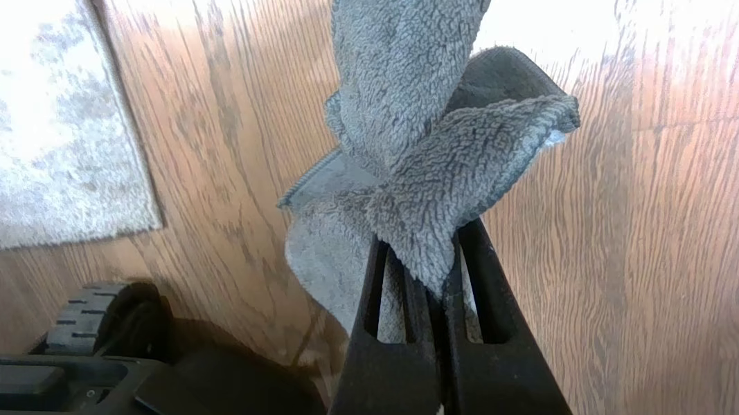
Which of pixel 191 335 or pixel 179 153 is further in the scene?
pixel 191 335

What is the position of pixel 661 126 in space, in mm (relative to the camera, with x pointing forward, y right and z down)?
(463, 313, -87)

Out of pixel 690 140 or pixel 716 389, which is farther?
pixel 716 389

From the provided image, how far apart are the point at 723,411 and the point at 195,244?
0.729 meters

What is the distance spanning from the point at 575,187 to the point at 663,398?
0.336m

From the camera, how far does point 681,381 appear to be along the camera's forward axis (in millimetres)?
561

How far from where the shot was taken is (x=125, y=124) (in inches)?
19.08

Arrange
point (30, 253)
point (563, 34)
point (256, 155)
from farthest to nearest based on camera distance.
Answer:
point (30, 253) > point (256, 155) > point (563, 34)

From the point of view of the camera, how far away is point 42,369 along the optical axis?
360mm

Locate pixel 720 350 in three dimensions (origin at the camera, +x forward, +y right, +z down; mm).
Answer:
(544, 453, 185)

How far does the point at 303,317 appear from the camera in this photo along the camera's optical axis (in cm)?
55.8

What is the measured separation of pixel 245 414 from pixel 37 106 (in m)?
0.384

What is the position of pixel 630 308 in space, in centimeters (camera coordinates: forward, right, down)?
(53.2, 32.3, 12.5)

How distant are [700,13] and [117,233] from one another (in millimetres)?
663

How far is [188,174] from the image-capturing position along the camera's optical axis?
50.6 centimetres

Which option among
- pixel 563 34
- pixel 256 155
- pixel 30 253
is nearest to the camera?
pixel 563 34

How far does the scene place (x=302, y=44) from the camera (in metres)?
0.455

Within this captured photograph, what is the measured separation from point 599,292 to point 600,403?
174 millimetres

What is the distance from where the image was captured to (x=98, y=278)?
0.560 m

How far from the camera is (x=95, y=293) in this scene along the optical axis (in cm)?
47.6

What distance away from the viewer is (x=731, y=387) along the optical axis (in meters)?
0.559

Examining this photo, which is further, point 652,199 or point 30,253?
point 30,253

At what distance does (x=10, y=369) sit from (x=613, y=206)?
0.596 m
